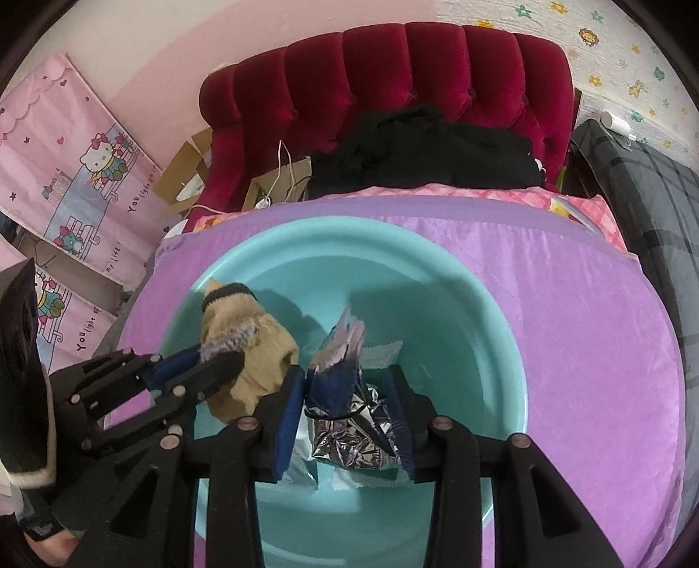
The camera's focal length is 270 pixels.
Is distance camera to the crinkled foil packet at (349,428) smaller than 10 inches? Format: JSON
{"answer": true}
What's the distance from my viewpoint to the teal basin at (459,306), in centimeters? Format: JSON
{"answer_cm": 15.9}
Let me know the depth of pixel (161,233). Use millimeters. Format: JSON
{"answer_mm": 1112}
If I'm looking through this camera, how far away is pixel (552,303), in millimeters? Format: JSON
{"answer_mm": 206}
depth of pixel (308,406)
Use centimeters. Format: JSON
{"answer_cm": 11.5}
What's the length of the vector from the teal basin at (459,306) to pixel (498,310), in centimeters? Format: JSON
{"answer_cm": 2.7}
